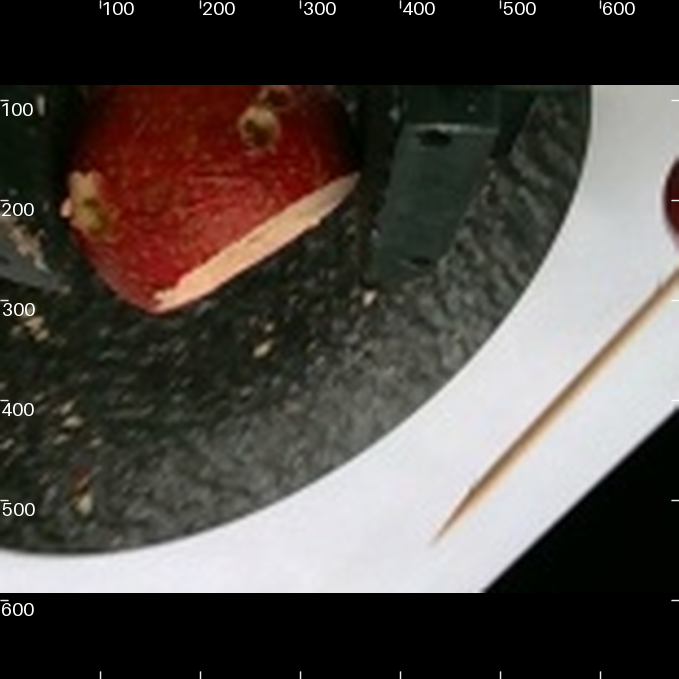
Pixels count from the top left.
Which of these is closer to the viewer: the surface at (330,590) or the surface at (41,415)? The surface at (41,415) is closest.
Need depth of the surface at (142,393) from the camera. It's about 27.2 cm away.
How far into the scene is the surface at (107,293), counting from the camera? The camera is 23.6 cm from the surface at (107,293).
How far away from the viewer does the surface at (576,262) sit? Looks like 39.1 cm.
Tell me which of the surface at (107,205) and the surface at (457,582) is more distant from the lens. That's the surface at (457,582).
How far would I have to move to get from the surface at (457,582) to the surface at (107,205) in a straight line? Roughly 57.5 cm in a straight line.
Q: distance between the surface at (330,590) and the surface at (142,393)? About 26.5 cm, straight-line.
